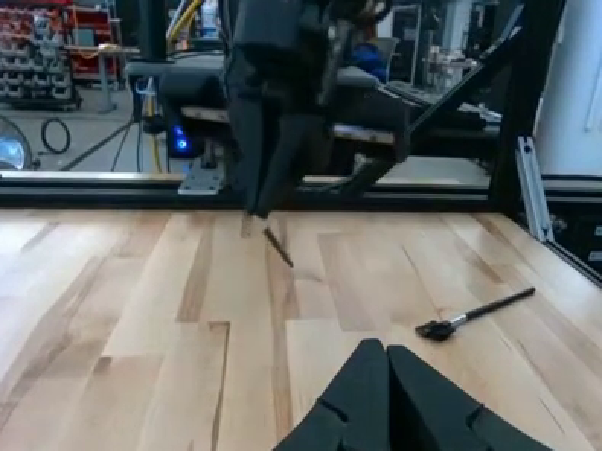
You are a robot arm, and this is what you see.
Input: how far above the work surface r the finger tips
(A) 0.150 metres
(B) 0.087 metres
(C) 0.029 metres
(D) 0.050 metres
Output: (A) 0.150 metres
